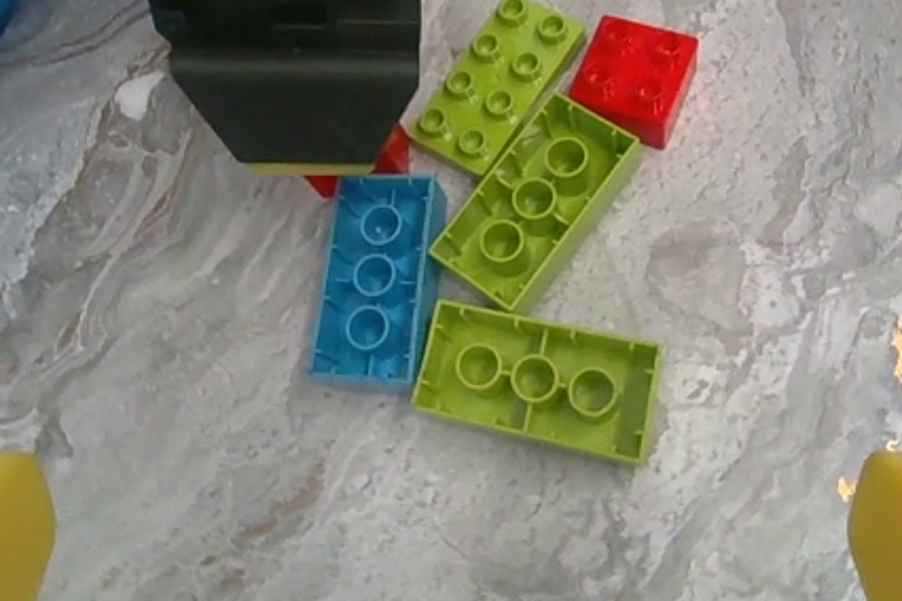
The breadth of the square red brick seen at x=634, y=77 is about 0.033 m.
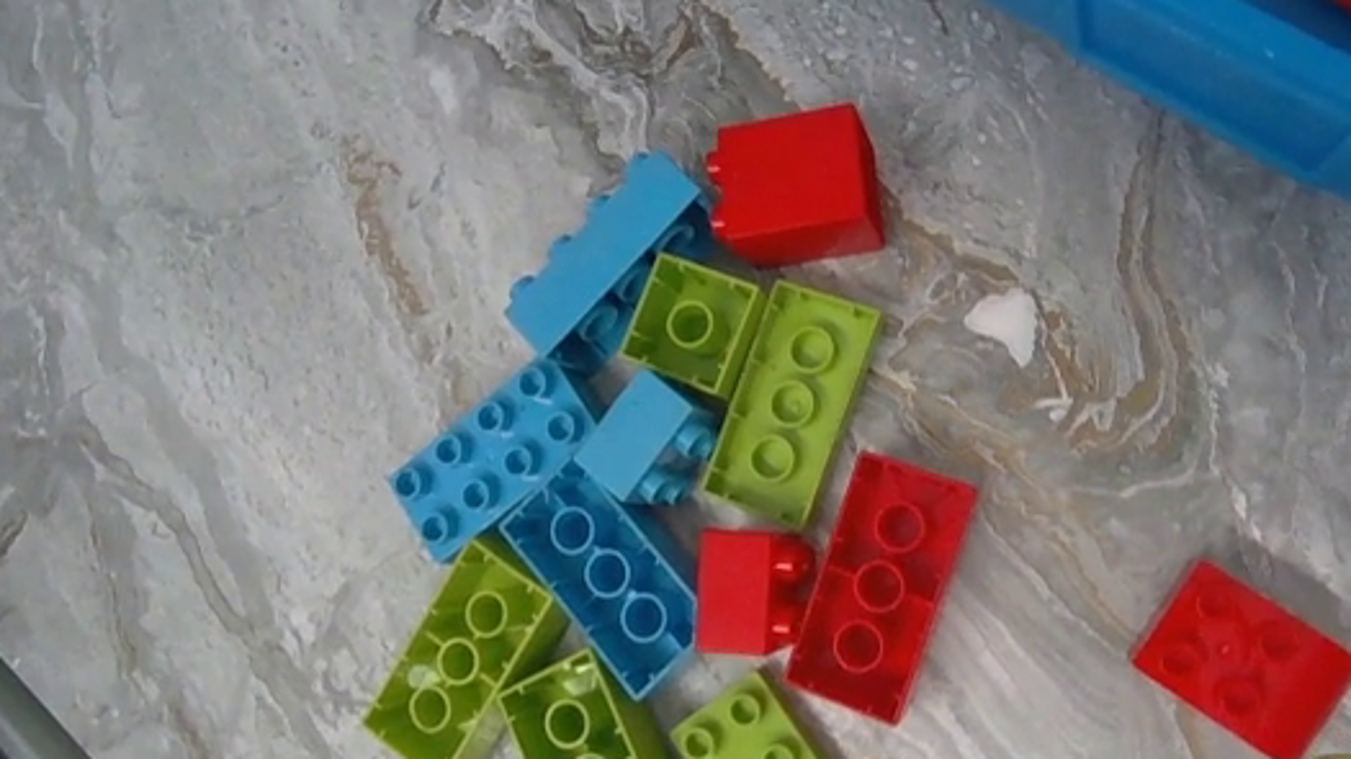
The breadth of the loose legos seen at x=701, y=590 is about 0.031 m.
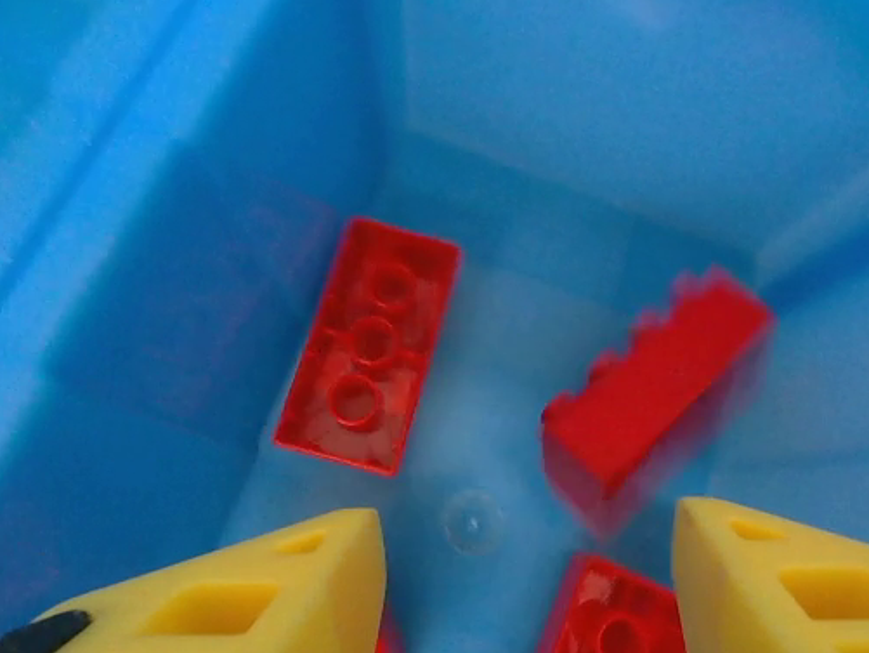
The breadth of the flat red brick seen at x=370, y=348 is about 0.032 m.
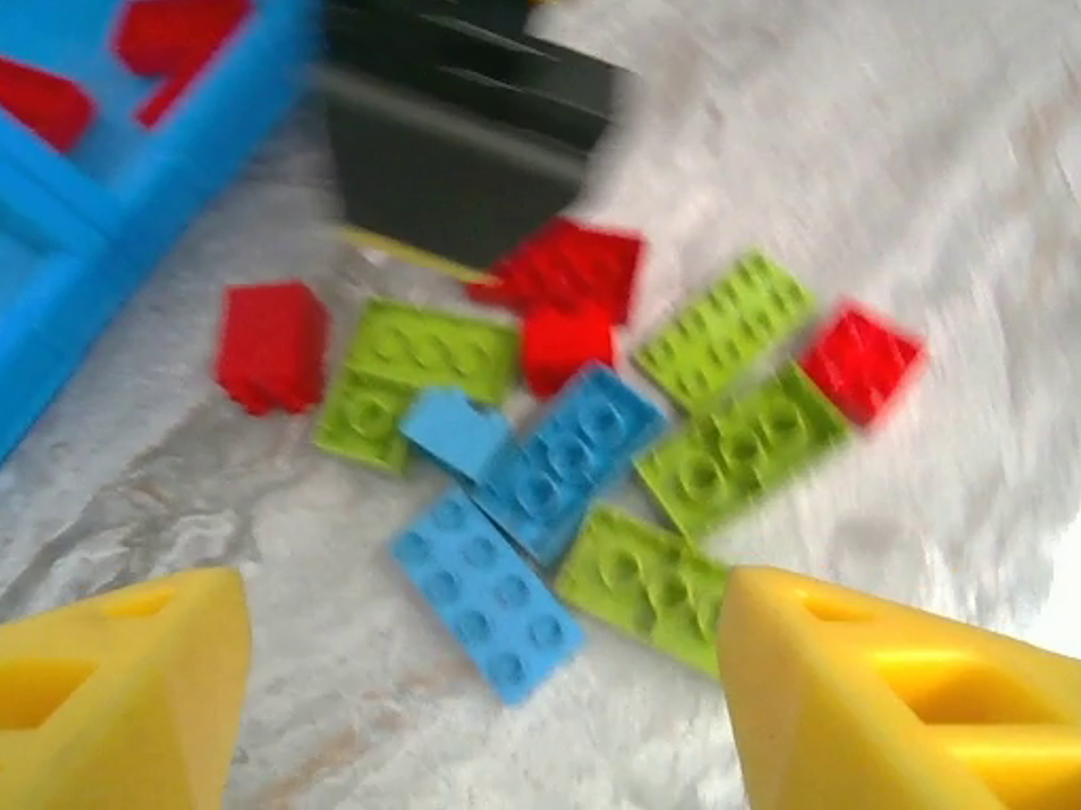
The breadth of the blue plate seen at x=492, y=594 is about 0.032 m.
